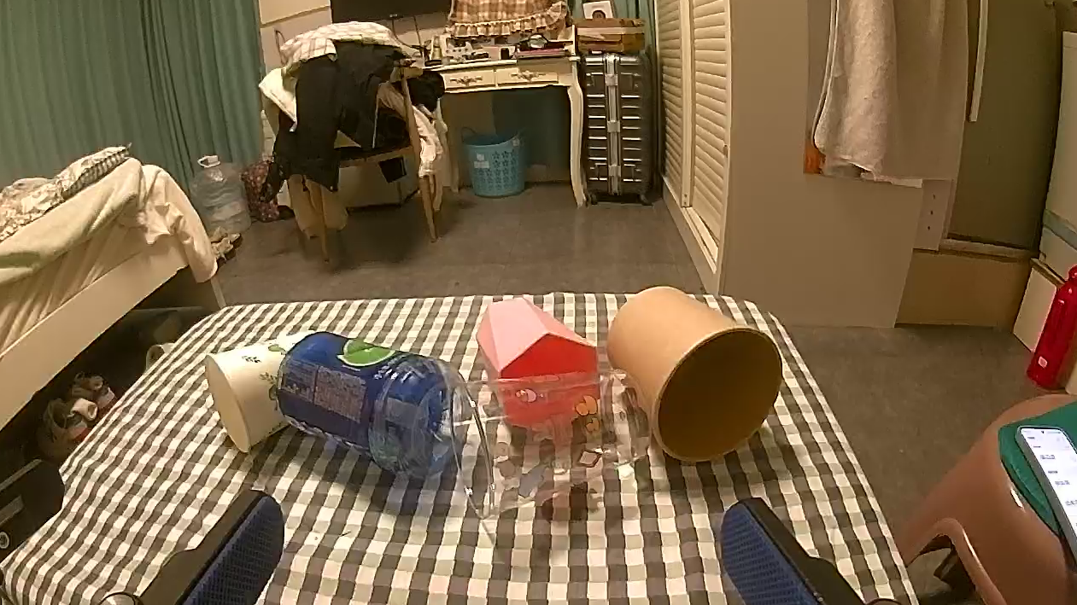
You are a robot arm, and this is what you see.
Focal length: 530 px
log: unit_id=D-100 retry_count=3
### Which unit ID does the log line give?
The log line gives the unit ID as D-100.

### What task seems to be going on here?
A gripper seems to be about to pick up or sort the containers lying on a checkered cloth.

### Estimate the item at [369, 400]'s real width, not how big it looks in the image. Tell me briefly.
Around 5.9 cm, I'd say.

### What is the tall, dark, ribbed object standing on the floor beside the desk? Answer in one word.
Suitcase

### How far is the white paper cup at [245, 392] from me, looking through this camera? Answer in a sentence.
The camera is 29.8 cm from the white paper cup at [245, 392].

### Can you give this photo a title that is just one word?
Bedroom

